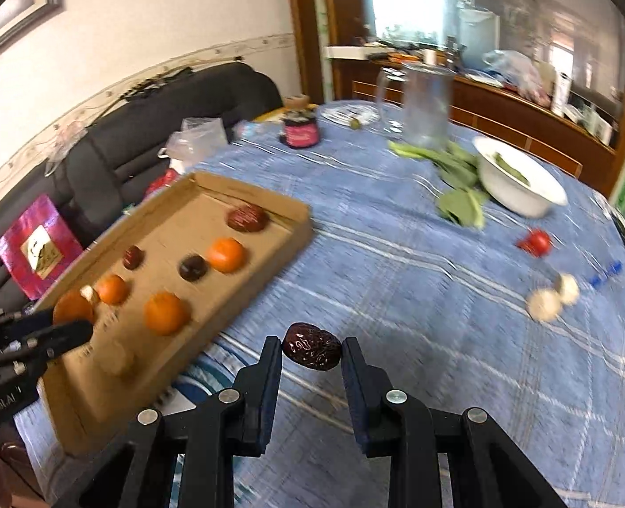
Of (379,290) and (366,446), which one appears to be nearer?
(366,446)

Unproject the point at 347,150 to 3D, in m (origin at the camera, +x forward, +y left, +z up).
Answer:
(0.412, -0.057, 0.166)

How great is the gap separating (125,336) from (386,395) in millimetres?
239

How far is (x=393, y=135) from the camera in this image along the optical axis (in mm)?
450

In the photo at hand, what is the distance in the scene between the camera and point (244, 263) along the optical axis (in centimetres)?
25.6

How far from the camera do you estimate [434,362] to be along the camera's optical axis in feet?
0.572

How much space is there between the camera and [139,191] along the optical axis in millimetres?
907

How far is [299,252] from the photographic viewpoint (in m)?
0.262

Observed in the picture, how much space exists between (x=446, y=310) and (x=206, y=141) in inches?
31.51

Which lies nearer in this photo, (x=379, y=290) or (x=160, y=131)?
(x=379, y=290)

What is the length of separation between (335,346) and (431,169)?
33.2 centimetres

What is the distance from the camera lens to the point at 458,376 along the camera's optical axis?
163 mm

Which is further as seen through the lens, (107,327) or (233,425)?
(107,327)

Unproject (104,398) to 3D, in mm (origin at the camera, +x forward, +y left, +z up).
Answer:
(158, 182, -122)

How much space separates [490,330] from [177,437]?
8.91 inches

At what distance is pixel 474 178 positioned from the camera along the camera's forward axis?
315mm

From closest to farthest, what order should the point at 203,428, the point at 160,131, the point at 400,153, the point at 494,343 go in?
the point at 203,428 < the point at 494,343 < the point at 400,153 < the point at 160,131

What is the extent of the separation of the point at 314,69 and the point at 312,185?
4.333ft

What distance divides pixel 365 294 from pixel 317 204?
0.134 m

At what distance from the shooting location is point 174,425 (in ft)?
0.206

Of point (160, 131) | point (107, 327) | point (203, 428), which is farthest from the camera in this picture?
point (160, 131)

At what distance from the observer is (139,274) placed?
258 millimetres

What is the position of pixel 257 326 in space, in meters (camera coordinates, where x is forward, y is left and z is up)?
(0.210, 0.044, -0.058)
